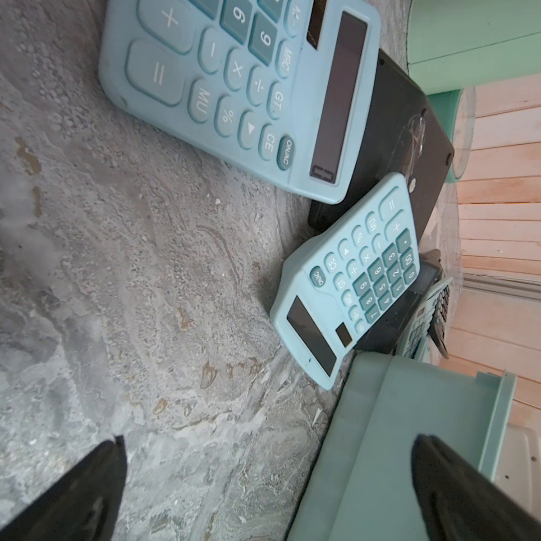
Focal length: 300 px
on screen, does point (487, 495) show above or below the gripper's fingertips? Below.
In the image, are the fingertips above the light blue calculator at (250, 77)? No.
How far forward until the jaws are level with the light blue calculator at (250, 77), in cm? Approximately 11.5 centimetres.
